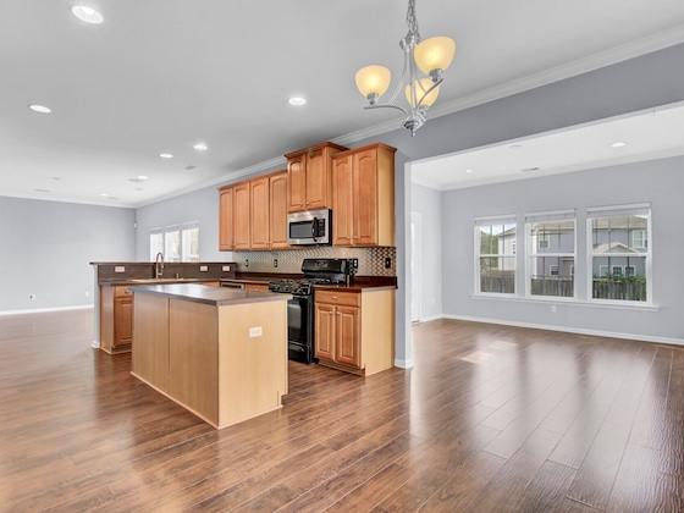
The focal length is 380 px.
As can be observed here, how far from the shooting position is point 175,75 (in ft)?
10.5

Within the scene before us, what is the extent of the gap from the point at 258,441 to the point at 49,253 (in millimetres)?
9354

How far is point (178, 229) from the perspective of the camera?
28.9 ft

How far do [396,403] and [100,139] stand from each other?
4.91m

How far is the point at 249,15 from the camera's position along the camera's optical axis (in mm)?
2437

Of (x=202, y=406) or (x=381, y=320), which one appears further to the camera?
(x=381, y=320)

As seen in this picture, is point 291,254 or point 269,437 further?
point 291,254

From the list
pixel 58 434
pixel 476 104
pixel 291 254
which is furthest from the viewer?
pixel 291 254

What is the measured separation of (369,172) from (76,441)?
11.3 feet

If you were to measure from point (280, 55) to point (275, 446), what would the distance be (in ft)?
9.25

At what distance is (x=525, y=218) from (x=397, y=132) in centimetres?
371

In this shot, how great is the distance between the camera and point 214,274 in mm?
6542

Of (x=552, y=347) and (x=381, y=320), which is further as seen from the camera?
(x=552, y=347)

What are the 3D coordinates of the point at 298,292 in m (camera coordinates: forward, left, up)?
(4.43, 0.51, -0.42)

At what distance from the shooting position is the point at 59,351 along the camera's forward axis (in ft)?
15.8

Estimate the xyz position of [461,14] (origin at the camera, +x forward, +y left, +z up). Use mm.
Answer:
(2453, -761, 1555)

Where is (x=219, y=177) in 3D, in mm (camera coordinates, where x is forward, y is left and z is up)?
(7299, 2400, 1535)

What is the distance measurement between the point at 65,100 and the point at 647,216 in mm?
7612

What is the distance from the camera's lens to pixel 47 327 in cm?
647

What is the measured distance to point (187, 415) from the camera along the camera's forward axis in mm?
2812

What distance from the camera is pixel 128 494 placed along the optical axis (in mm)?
1843

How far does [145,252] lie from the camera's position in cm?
1007

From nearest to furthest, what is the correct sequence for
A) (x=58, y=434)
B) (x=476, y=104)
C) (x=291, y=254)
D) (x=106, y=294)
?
(x=58, y=434), (x=476, y=104), (x=106, y=294), (x=291, y=254)
